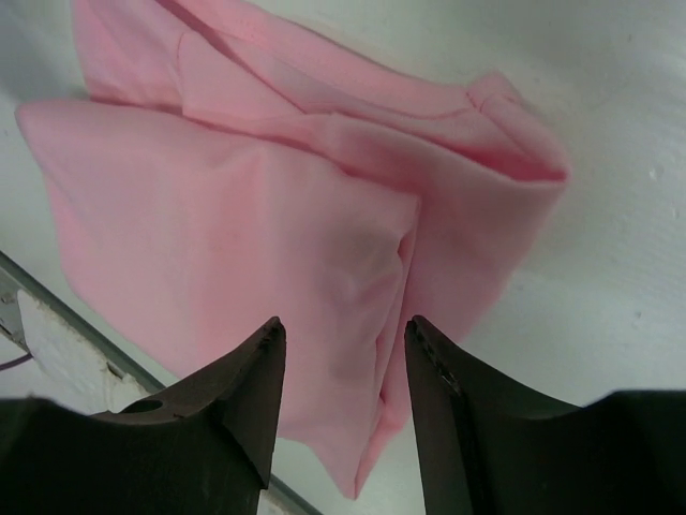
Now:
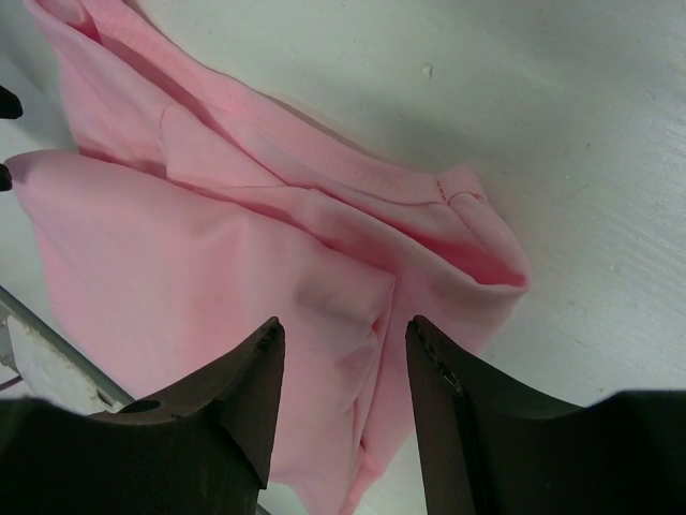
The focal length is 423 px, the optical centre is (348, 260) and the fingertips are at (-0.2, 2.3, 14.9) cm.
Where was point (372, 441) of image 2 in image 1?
[392, 391]
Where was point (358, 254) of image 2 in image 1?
[382, 176]
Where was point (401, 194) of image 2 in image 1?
[429, 108]
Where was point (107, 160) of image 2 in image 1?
[120, 104]
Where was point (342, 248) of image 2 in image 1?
[365, 173]
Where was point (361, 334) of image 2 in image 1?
[385, 260]
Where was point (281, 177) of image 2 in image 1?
[300, 106]
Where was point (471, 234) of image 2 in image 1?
[504, 135]
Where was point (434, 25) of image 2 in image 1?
out of view
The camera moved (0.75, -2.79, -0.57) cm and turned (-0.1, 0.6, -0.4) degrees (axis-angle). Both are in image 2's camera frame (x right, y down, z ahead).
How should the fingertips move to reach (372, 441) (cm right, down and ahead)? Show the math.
Same point in image 1: (392, 391)
Lens distortion: small
Without the rotation = (392, 391) rotated by (0.1, -0.6, 0.4) degrees = (387, 390)
Shift in y = 390 - 441 = -51 px
Pixels from centre = 390 - 260 = 130 px
Depth = (focal length * move down - pixels from centre * move ahead) / shift = (423 * (-2.79) - 130 * (-0.57)) / (-51) = (-1180.17 - (-74.1)) / (-51) = -1106.07 / (-51) = 21.7 cm
Right of the camera = (x - centre x) * depth / focal length = (372 - 348) * 21.7 / 423 = 1.2 cm
Down from the camera = (y - centre y) * depth / focal length = (441 - 260) * 21.7 / 423 = 9.3 cm
Offset = (right, down, depth) - fingertips = (1.2, 9.3, 21.7) - (-0.2, 2.3, 14.9) = (1.4, 7.0, 6.8) cm
Between the fingers? no
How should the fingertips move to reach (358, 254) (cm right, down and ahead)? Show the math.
Same point in image 1: (382, 176)
Lens distortion: small
Without the rotation = (382, 176) rotated by (0.1, -0.6, 0.4) degrees = (378, 176)
Shift in y = 176 - 254 = -78 px
Pixels from centre = 176 - 260 = -84 px
Depth = (focal length * move down - pixels from centre * move ahead) / shift = (423 * (-2.79) - (-84) * (-0.57)) / (-78) = (-1180.17 - 47.88) / (-78) = -1228.05 / (-78) = 15.7 cm
Right of the camera = (x - centre x) * depth / focal length = (358 - 348) * 15.7 / 423 = 0.4 cm
Down from the camera = (y - centre y) * depth / focal length = (254 - 260) * 15.7 / 423 = -0.2 cm
Offset = (right, down, depth) - fingertips = (0.4, -0.2, 15.7) - (-0.2, 2.3, 14.9) = (0.6, -2.5, 0.8) cm
Between the fingers? no
